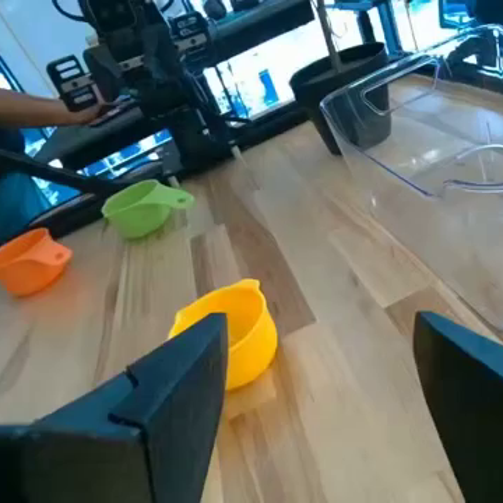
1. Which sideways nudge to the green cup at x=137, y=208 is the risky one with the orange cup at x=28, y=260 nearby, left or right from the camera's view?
left
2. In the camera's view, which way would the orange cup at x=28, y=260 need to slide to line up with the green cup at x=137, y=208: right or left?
right
